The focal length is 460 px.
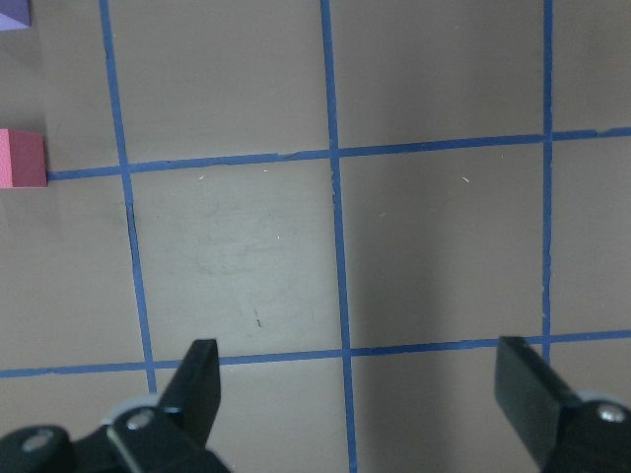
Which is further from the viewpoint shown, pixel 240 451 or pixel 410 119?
pixel 240 451

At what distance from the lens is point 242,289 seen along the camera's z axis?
548mm

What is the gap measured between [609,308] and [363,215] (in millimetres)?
316

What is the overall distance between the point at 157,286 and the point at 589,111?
53.5 centimetres

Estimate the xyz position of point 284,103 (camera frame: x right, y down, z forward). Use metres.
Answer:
(-0.044, -0.147, 0.516)

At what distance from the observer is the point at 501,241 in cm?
53.7

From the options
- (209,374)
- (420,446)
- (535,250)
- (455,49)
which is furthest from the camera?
(420,446)

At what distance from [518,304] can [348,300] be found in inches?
7.93

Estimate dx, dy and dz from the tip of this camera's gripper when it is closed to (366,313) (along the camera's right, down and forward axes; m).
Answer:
(0.039, 0.056, 0.392)

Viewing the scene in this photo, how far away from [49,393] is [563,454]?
640mm

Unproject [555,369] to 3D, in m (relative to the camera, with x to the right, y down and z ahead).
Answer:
(0.282, 0.163, 0.559)

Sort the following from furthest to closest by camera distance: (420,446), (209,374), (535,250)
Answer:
1. (420,446)
2. (535,250)
3. (209,374)

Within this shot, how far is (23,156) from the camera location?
0.491 metres

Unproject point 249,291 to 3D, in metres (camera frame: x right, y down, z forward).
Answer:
(-0.088, 0.067, 0.549)

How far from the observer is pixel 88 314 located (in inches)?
21.83

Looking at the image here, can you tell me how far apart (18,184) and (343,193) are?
348 millimetres

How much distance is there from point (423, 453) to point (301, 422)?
0.159 metres

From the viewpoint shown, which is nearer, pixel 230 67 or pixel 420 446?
pixel 230 67

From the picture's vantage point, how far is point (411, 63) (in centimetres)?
50.9

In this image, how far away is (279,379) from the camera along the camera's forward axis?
0.565 m

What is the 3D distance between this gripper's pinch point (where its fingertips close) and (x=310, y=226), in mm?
381

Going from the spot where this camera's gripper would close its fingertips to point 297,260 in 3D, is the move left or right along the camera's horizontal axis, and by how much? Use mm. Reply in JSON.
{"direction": "left", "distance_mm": 42}

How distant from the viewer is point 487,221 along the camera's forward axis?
0.534 metres

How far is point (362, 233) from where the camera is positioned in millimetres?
537

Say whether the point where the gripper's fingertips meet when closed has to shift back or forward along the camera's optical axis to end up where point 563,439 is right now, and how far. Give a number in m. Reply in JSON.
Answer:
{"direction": "back", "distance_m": 0.062}

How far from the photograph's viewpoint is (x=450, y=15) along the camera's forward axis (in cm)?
50.1

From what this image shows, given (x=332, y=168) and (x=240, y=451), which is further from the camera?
(x=240, y=451)
